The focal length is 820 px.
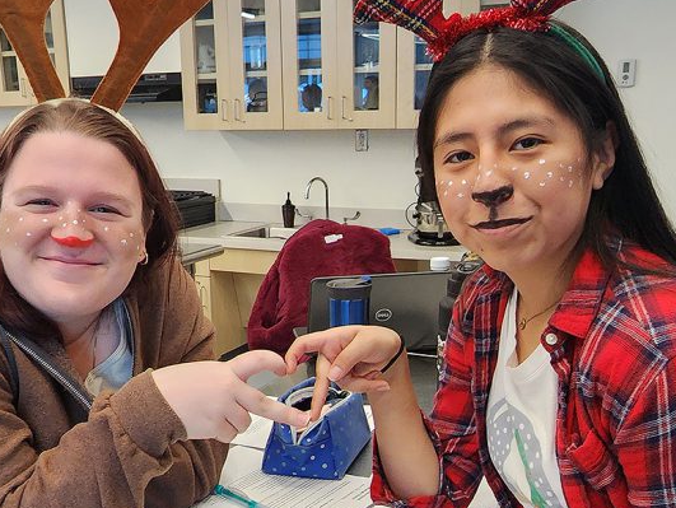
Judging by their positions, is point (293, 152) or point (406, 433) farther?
point (293, 152)

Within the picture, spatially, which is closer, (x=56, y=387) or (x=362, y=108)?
(x=56, y=387)

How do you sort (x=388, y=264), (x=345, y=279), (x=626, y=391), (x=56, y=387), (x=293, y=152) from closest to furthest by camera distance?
(x=626, y=391), (x=56, y=387), (x=345, y=279), (x=388, y=264), (x=293, y=152)

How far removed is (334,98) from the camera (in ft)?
14.2

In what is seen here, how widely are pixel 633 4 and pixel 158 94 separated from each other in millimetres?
2477

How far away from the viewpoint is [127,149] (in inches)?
45.4

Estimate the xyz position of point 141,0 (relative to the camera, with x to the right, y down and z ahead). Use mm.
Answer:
(-311, -397, 1336)

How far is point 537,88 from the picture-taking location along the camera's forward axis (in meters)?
1.00

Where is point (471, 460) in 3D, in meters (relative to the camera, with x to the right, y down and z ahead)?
(0.19, 0.30, 1.19)

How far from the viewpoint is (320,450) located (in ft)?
4.20

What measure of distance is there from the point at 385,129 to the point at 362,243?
1718 millimetres

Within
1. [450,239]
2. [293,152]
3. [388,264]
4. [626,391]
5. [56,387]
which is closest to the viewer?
[626,391]

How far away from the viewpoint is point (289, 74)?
4.41 metres

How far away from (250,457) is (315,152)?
3.57 m

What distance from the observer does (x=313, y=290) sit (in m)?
1.97

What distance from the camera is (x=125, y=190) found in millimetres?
1115

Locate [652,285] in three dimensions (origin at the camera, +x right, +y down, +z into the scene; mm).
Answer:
(355, 38, 956)

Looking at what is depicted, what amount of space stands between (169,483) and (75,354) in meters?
0.24

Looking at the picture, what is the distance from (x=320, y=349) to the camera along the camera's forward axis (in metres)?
1.08

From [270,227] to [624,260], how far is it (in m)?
3.85

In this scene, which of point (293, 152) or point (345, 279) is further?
point (293, 152)

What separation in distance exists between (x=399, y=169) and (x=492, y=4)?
1036mm

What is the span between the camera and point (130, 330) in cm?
124
